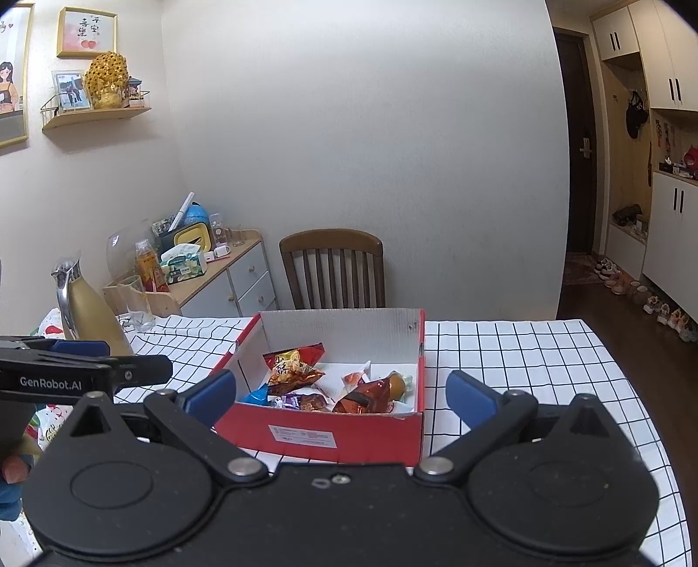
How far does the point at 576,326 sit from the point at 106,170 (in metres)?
1.416

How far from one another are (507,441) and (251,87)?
4.424 ft

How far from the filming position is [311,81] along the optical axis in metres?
0.998

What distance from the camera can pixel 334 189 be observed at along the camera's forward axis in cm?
118.3

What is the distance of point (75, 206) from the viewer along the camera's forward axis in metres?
0.736

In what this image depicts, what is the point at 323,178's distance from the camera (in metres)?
1.171

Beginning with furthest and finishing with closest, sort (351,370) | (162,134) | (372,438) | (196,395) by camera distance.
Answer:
(162,134) → (351,370) → (372,438) → (196,395)

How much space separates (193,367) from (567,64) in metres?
3.267

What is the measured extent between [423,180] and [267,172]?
0.604 meters

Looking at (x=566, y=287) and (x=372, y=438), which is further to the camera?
(x=566, y=287)

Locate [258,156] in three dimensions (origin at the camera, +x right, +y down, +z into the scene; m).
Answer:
(-0.332, -0.554, 1.173)

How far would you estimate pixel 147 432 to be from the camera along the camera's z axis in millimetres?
74

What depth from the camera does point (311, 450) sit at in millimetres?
367

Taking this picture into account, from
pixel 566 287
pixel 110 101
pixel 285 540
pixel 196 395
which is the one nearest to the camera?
pixel 285 540

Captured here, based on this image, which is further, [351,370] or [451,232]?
[451,232]

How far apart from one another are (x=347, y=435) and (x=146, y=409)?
0.291 metres

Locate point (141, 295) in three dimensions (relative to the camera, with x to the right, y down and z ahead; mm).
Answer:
(-536, -3, 753)

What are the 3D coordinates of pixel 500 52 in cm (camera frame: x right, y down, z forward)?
(56.0, -86.3, 80.4)

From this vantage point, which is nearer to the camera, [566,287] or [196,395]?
[196,395]

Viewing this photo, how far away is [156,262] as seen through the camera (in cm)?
86.0

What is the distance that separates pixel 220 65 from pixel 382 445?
139.9 centimetres

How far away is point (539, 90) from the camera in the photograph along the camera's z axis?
83.3 centimetres

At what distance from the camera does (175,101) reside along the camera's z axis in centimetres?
109.8
